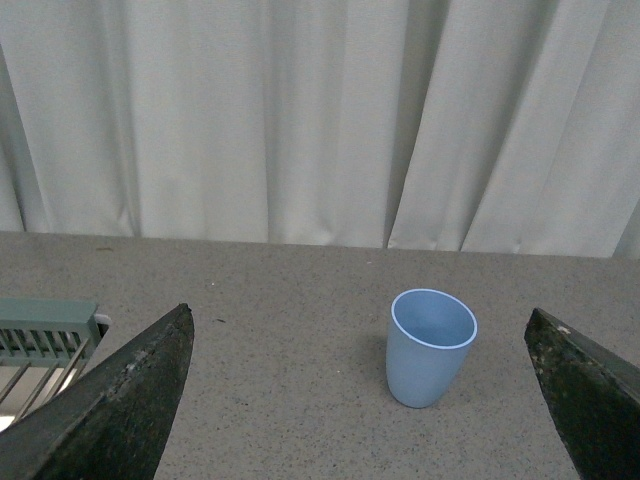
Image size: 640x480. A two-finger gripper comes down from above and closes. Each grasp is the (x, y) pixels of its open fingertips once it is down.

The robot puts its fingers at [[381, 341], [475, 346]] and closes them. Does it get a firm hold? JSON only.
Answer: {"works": true}

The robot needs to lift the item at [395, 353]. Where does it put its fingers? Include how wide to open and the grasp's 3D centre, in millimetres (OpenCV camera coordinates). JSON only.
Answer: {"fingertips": [[382, 322], [475, 353]], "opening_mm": 90, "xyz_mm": [104, 88, 383]}

